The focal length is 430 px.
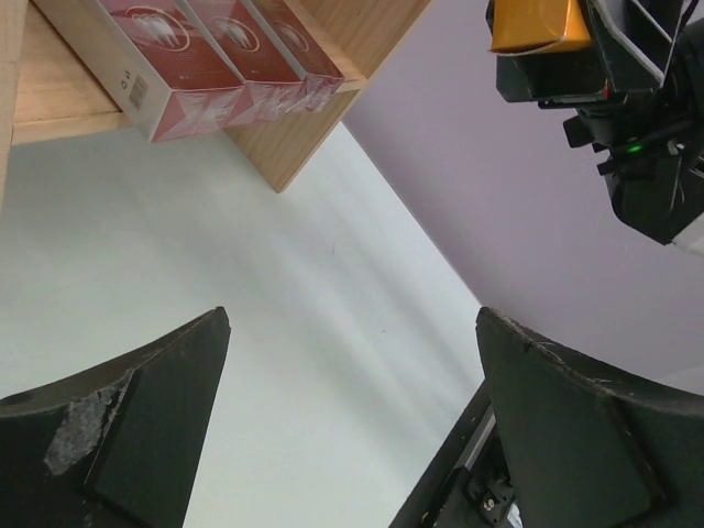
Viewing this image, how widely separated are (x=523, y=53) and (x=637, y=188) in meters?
0.176

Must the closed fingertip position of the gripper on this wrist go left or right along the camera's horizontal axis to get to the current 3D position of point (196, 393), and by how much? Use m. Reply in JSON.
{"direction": "left", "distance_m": 0.042}

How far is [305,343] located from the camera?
512 millimetres

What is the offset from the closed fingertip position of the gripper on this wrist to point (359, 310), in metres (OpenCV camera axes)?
(0.009, 0.053, 0.454)

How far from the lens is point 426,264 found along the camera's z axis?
0.781 metres

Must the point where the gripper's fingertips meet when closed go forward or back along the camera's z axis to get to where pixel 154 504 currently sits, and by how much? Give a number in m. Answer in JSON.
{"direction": "back", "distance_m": 0.055}

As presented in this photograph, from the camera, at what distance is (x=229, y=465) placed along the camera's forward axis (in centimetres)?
38.4

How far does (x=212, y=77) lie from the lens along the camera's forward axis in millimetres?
255

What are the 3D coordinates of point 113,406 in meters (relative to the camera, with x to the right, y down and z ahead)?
(-0.045, 0.028, 0.079)

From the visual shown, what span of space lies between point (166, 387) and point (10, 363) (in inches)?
12.41

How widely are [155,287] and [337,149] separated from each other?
0.472 meters

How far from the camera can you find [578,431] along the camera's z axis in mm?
80

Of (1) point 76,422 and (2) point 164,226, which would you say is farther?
(2) point 164,226

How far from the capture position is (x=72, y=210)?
41.3 cm

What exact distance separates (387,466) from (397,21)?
1.656 feet

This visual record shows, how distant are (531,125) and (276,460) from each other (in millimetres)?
675

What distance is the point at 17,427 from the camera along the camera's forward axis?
57 millimetres

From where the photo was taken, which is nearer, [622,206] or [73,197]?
[622,206]

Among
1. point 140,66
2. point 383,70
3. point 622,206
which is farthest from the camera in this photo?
point 383,70

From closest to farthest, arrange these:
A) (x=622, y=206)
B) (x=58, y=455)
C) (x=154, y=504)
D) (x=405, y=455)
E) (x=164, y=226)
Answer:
1. (x=58, y=455)
2. (x=154, y=504)
3. (x=622, y=206)
4. (x=164, y=226)
5. (x=405, y=455)

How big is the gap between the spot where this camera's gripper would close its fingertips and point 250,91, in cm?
19.6

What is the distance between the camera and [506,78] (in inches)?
9.86

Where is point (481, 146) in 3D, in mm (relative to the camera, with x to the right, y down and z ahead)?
(243, -216, 808)

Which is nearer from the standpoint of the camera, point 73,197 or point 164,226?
point 73,197

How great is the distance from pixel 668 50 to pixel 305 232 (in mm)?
472

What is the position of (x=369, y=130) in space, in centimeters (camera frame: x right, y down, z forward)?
(3.3, -28.3, 92.3)

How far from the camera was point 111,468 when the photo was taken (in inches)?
3.08
